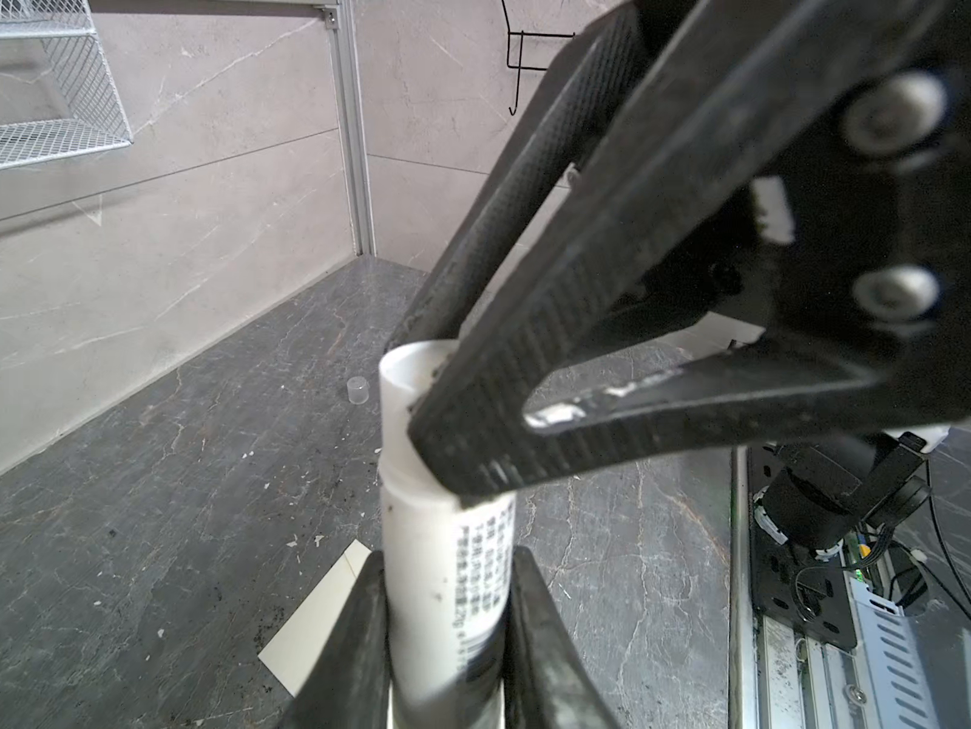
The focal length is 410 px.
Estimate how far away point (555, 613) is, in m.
0.075
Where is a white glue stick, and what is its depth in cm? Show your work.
Pixel: (438, 606)
Edges: (382, 537), (514, 532)
Span in pixels = √((514 − 382)² + (537 − 532)²) = 132 px
True span ≈ 2.3 cm
Distance from the camera = focal length × true span / span in pixels = 410 × 2.3 / 132 = 7.1 cm
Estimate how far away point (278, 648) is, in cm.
32.6
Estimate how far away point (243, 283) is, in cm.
68.2
